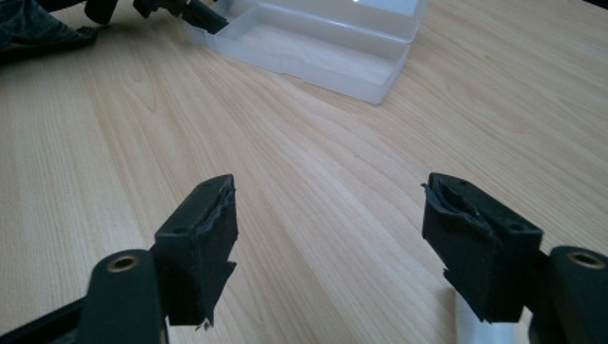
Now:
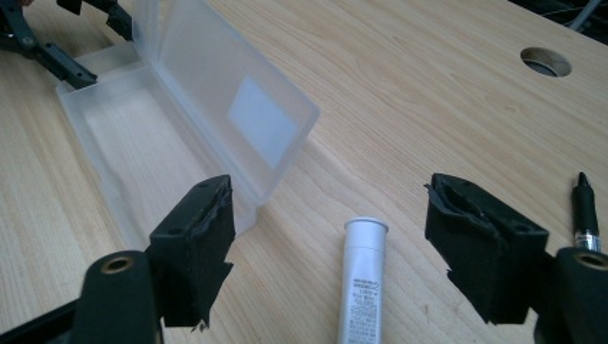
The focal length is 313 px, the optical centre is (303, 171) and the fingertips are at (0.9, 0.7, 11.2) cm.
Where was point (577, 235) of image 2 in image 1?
out of view
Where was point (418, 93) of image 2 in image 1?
[521, 121]
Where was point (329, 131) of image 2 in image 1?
[421, 161]
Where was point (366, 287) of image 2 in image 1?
out of view
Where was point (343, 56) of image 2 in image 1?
[430, 77]
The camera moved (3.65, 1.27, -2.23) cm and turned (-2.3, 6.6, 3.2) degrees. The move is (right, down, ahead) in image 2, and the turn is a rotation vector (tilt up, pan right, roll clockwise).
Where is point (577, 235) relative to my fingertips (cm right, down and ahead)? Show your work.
Match in image 1: out of view, so can't triangulate
Estimated depth ≈ 20.5 cm
Right of the camera ≈ 18.2 cm
Down from the camera ≈ 4.2 cm
Offset = (right, down, depth) - fingertips = (18.2, 4.2, 20.5) - (0.9, 0.7, 11.2) = (17.3, 3.5, 9.3) cm
If I closed now, would that point be between the fingertips? no
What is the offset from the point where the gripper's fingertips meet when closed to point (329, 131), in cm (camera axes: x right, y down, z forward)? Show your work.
Match in image 1: (421, 161)
Lens distortion: small
Without the rotation = (421, 161) rotated by (2.3, -6.6, -3.2) degrees = (381, 144)
Shift in x = 381 - 329 = 52 px
Pixels from centre = 381 - 303 = 78 px
Depth = (focal length × move right - pixels from centre × move ahead) / shift = (313 × 3.65 - 78 × (-2.23)) / 52 = (1142.45 - (-173.94)) / 52 = 1316.39 / 52 = 25.3 cm
Right of the camera = (x - centre x) × depth / focal length = (329 - 303) × 25.3 / 313 = 2.1 cm
Down from the camera = (y - centre y) × depth / focal length = (131 - 171) × 25.3 / 313 = -3.2 cm
Offset = (right, down, depth) - fingertips = (2.1, -3.2, 25.3) - (0.9, 0.7, 11.2) = (1.2, -3.9, 14.1) cm
If I closed now, would that point be between the fingertips? no
